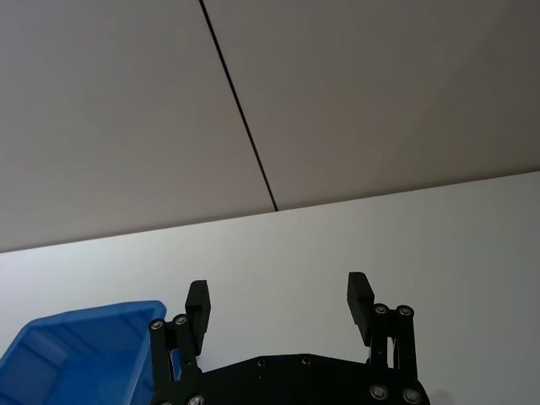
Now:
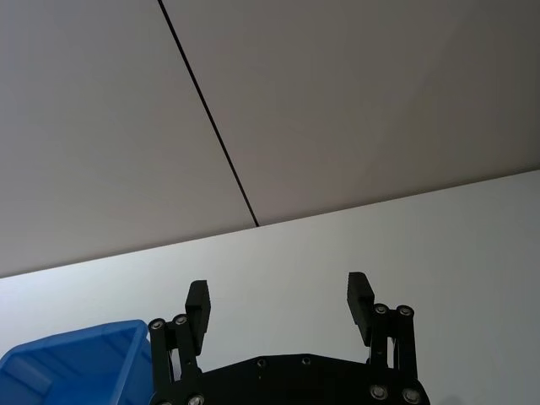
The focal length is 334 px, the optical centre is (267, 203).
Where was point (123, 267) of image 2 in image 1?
[139, 245]
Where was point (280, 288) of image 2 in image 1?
[300, 275]
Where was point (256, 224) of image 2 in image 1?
[275, 208]
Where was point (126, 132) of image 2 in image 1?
[147, 107]
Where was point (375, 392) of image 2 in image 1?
on the gripper
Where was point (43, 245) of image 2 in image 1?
[60, 221]
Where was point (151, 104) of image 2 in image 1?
[173, 79]
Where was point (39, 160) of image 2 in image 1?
[57, 134]
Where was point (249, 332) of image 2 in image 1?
[267, 318]
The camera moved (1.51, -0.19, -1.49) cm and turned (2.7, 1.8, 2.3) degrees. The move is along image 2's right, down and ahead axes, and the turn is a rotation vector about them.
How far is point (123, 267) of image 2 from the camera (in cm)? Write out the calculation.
Same point in image 1: (139, 245)
Lens distortion: small
Corrected for the turn = (139, 245) rotated by (-2.7, -1.8, -2.3) degrees = (128, 267)
Shift in x = 128 - 123 = 5 px, too small to triangulate
Depth ≈ 55.7 cm
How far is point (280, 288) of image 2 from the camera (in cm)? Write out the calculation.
Same point in image 1: (300, 275)
Lens distortion: small
Corrected for the turn = (300, 275) rotated by (-2.7, -1.8, -2.3) degrees = (293, 290)
Shift in x = 293 - 280 = 13 px
Pixels from centre = 293 - 267 = 26 px
Depth = (focal length · move right - pixels from centre · move ahead) / shift = (334 · 1.51 - 26 · (-1.49)) / 13 = (504.34 - (-38.74)) / 13 = 543.08 / 13 = 41.8 cm
